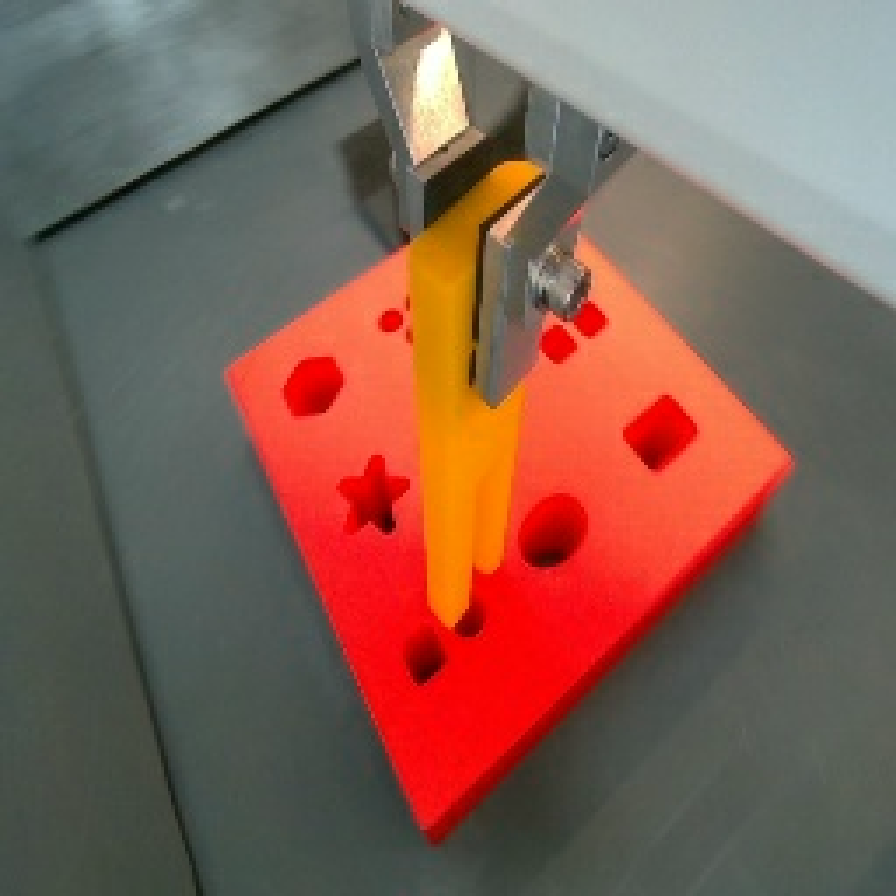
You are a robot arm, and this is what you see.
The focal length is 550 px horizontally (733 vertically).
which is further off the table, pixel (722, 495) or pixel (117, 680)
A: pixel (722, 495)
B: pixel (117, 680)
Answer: A: pixel (722, 495)
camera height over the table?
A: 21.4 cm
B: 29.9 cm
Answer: B: 29.9 cm
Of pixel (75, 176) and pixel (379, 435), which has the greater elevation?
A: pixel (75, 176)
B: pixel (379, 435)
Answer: B: pixel (379, 435)
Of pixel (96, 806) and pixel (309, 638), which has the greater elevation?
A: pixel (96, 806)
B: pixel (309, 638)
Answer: A: pixel (96, 806)
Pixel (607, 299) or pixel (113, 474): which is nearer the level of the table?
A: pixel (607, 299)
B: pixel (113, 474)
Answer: B: pixel (113, 474)
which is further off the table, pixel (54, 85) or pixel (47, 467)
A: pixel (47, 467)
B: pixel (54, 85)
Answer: B: pixel (54, 85)
